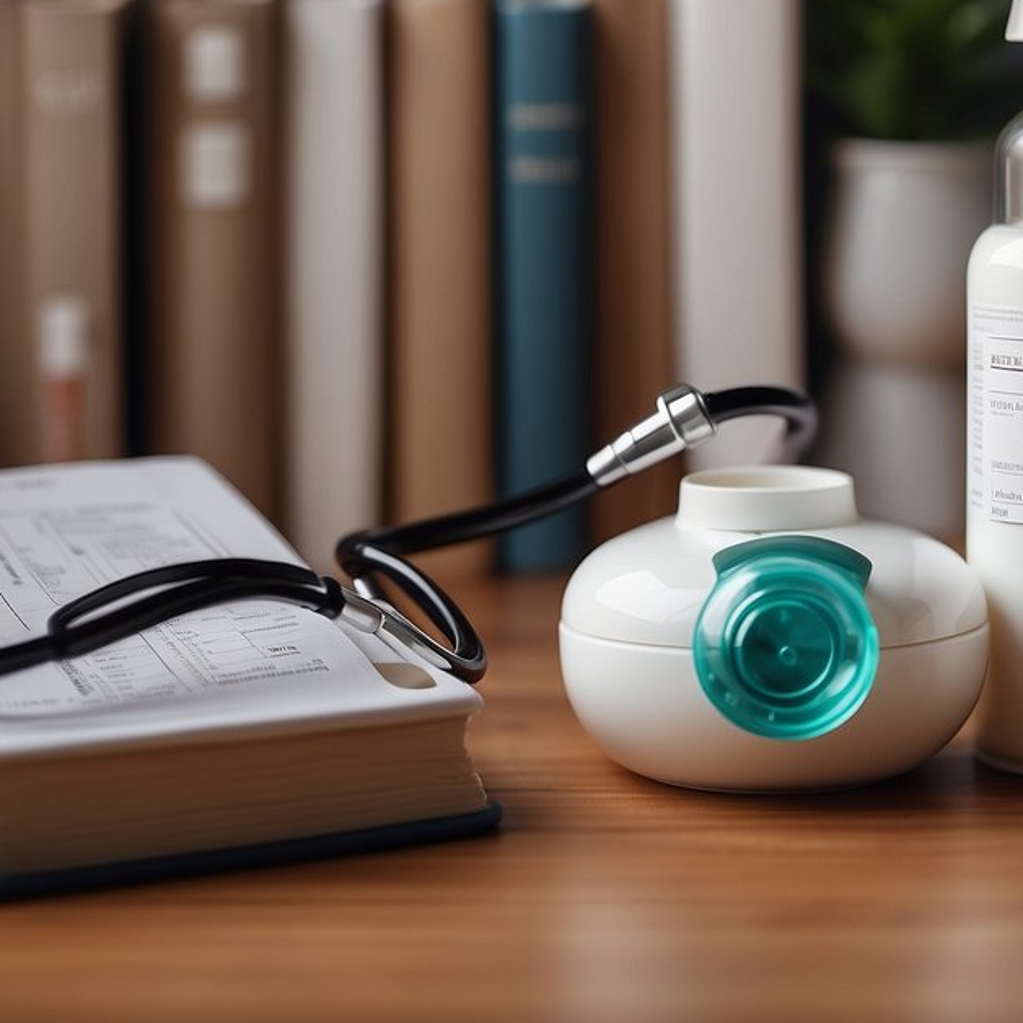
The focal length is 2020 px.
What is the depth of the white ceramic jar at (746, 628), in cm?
59.0
